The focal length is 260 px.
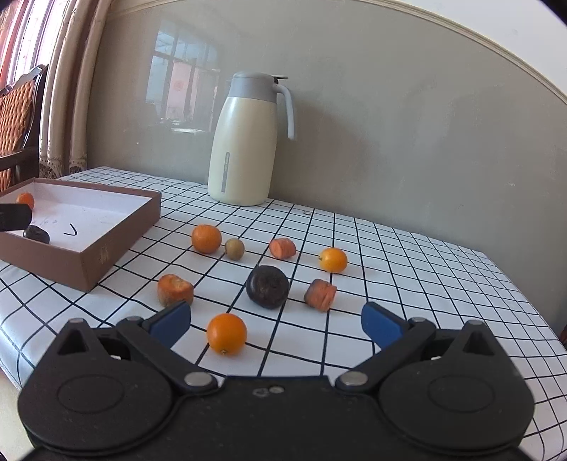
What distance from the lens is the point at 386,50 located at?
44.9cm

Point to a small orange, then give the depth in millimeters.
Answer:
[226,334], 184 millimeters

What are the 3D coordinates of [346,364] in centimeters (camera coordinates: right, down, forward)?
(5.8, 10.4, 20.1)

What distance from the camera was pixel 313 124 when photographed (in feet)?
1.814

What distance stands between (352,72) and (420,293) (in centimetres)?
48.1

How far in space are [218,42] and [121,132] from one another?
1.286ft

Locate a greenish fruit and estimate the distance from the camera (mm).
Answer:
(234, 249), 322 mm

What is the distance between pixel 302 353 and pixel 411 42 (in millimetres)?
664

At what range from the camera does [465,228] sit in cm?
54.6

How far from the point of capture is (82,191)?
374 millimetres

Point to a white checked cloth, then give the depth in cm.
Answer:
(408, 269), 38.6 cm

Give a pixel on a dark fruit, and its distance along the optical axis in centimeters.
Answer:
(267, 286), 24.8 centimeters

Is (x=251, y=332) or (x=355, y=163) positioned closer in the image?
(x=251, y=332)

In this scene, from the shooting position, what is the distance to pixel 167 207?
1.500 ft

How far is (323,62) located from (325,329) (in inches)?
21.85

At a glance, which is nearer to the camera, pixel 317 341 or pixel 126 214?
pixel 317 341

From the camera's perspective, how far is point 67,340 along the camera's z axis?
0.062 metres

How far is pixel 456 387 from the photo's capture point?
45mm

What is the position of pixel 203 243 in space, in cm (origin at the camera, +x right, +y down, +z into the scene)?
(-9.1, 0.4, 31.9)

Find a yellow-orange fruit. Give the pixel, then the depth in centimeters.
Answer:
(333,259), 32.7 centimeters

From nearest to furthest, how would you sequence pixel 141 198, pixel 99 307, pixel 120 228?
pixel 99 307 < pixel 120 228 < pixel 141 198

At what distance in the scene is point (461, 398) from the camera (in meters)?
0.041
